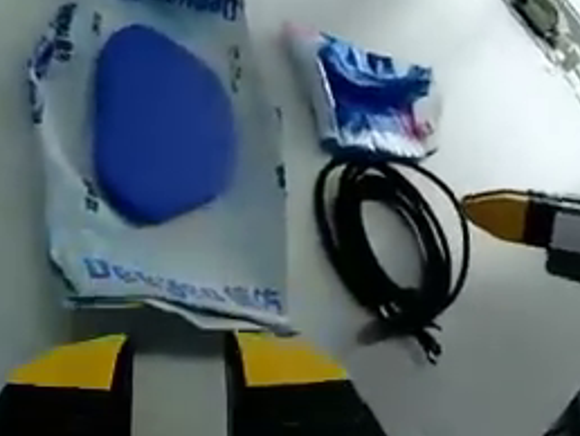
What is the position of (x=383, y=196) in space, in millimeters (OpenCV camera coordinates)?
(60, -12, 303)

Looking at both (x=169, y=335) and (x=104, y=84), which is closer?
(x=169, y=335)

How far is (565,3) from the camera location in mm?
2049

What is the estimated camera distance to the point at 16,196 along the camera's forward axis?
0.524 feet

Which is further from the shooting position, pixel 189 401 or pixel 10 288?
pixel 189 401

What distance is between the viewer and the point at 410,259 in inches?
11.68

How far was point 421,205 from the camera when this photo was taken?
12.39 inches

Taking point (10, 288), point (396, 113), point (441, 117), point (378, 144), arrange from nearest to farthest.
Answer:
point (10, 288), point (378, 144), point (396, 113), point (441, 117)

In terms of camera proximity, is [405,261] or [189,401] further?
[405,261]

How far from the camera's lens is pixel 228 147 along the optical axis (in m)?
0.23

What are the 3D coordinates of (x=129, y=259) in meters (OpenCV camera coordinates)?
(-0.059, 0.017, 0.171)

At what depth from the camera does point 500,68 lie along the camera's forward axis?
2.303 feet

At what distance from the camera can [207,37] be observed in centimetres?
25.7

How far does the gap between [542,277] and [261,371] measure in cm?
42.0

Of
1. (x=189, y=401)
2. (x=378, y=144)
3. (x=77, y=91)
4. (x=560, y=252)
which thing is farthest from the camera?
(x=378, y=144)

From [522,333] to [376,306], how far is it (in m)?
0.19

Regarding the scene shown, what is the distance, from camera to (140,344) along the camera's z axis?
0.17 m

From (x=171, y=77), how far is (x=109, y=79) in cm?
3.4

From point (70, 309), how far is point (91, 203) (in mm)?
41

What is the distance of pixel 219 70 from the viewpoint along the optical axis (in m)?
0.25

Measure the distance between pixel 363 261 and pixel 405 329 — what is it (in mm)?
48

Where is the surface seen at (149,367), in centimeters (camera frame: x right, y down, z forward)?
(-4.9, 5.7, 16.6)

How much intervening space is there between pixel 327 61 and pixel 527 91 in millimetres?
626
